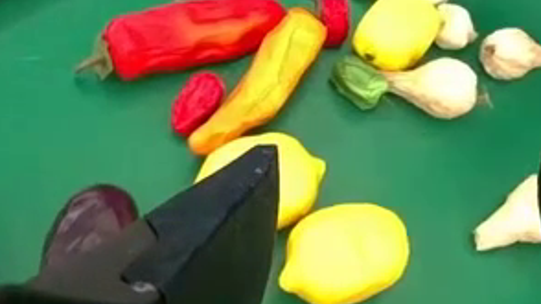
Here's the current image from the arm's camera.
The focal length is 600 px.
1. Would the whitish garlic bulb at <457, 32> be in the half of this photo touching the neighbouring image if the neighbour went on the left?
no
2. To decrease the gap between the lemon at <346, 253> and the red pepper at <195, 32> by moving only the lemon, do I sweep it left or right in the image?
left
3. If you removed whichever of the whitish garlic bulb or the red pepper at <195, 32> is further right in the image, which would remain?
the red pepper
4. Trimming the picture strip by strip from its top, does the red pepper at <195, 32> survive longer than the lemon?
no
